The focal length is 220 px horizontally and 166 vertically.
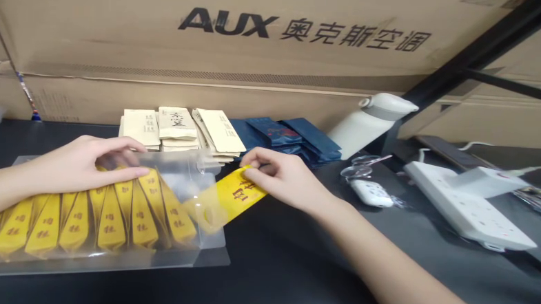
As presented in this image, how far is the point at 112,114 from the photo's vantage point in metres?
0.33

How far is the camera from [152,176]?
23.6cm

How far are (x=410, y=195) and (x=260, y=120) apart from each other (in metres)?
0.32

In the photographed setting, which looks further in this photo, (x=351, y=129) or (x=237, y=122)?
(x=351, y=129)

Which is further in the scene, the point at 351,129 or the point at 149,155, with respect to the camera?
the point at 351,129

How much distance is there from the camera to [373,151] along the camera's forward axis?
622 millimetres

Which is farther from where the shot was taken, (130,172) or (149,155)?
(149,155)

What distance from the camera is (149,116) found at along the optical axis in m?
0.33

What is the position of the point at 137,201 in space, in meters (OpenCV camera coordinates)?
(-0.136, 0.075, 0.209)

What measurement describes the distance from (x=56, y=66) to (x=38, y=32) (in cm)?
6.2

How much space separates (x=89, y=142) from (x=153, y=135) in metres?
0.12

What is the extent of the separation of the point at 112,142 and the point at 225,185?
163mm

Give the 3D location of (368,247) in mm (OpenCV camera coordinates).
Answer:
(86, 123, 287)

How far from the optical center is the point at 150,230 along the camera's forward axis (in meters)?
0.20

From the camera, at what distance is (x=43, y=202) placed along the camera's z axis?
0.523 ft

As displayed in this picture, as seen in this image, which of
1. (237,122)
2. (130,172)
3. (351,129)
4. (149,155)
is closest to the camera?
(130,172)

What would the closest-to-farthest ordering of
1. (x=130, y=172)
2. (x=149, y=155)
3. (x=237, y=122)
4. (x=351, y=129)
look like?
(x=130, y=172)
(x=149, y=155)
(x=237, y=122)
(x=351, y=129)

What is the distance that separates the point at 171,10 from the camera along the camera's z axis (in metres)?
0.23

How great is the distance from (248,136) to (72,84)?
1.083 ft

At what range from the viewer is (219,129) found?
0.36 meters

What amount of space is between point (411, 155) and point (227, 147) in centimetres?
56.9

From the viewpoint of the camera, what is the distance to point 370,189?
0.46 m

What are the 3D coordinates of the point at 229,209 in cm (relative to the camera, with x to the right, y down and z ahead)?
(-4.9, 9.5, 28.5)
